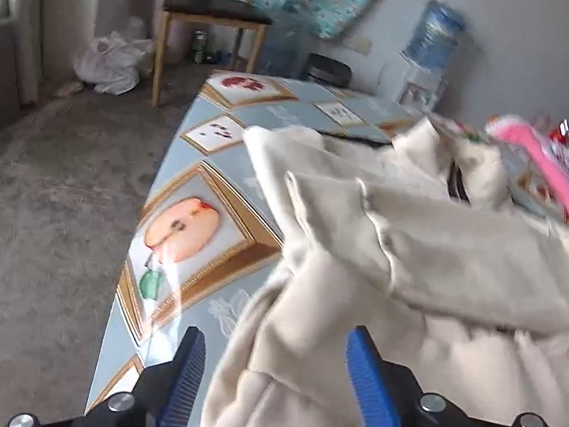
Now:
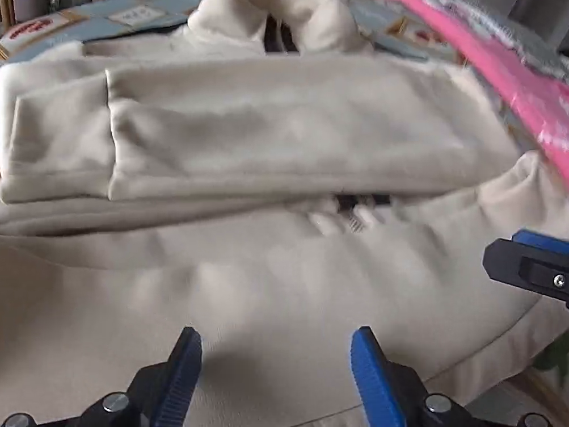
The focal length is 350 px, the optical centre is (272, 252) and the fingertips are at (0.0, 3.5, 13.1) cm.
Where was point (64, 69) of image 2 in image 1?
[315, 158]
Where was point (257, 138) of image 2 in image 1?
[456, 274]
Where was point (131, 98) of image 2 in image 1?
[381, 214]
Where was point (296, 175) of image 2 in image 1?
[483, 312]
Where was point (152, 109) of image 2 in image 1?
[400, 231]
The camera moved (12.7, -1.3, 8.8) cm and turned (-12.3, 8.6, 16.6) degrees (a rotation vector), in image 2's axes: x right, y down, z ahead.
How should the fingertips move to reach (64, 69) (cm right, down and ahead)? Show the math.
In image 1: (315, 158)
Lens distortion: too large to triangulate
Depth by eye: about 21.9 cm
Right of the camera: about -16.9 cm
Down from the camera: about -14.9 cm
Offset = (right, down, depth) - fingertips = (-16.9, -14.9, 21.9) - (0.0, 3.5, 13.1) = (-16.9, -18.4, 8.8) cm
If I closed now, would that point be between the fingertips? no
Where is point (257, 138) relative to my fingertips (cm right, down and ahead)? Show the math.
In image 1: (456, 274)
Lens distortion: too large to triangulate
Depth by eye: about 22.1 cm
Right of the camera: about -1.0 cm
Down from the camera: about -7.5 cm
Offset = (right, down, depth) - fingertips = (-1.0, -7.5, 22.1) - (0.0, 3.5, 13.1) = (-1.0, -11.0, 9.0) cm
If I closed now, would that point be between the fingertips? no
